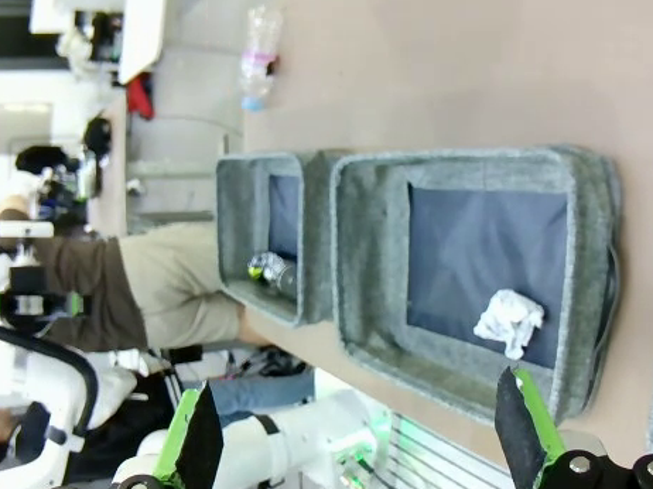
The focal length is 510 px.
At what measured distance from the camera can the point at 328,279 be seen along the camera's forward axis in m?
0.647

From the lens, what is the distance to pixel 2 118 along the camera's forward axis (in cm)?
495.4

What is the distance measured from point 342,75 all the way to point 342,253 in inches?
10.20

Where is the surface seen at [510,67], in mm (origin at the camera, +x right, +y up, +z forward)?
(171, 166, 444)

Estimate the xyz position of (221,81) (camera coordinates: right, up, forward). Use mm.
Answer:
(-685, 1058, 3209)

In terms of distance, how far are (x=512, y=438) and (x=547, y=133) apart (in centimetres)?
36.4

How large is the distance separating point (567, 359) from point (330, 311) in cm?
36.0

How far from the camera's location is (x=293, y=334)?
0.826 metres

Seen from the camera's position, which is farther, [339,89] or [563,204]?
[339,89]

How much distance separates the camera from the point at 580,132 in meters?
0.390

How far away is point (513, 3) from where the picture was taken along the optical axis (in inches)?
16.97

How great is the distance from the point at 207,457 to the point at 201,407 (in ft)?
0.046

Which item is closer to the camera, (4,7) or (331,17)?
(331,17)

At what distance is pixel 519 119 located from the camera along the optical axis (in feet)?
1.456

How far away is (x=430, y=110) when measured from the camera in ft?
1.771

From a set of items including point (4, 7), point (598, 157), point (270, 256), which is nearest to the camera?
point (598, 157)

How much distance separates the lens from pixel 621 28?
34.4 cm

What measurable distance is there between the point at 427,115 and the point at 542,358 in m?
0.280

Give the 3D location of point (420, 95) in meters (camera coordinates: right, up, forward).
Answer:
(0.103, 0.164, 0.549)

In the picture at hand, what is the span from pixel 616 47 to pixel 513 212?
0.574 ft

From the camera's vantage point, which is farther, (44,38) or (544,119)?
(44,38)

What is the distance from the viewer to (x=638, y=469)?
8.7cm

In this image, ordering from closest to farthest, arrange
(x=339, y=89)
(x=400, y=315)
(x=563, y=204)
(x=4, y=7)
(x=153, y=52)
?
(x=563, y=204) < (x=400, y=315) < (x=339, y=89) < (x=153, y=52) < (x=4, y=7)
